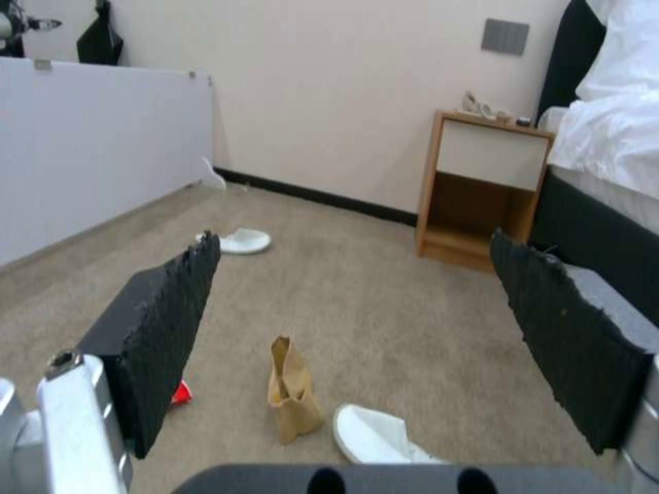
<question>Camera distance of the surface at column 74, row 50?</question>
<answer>Roughly 185.2cm from the viewpoint.</answer>
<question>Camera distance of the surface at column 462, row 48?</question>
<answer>Roughly 145.2cm from the viewpoint.</answer>
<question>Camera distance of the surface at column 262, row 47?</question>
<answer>Roughly 162.3cm from the viewpoint.</answer>
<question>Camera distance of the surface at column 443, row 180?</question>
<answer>Roughly 152.3cm from the viewpoint.</answer>
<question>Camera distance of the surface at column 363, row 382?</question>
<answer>Roughly 77.7cm from the viewpoint.</answer>
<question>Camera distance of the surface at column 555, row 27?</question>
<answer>Roughly 136.6cm from the viewpoint.</answer>
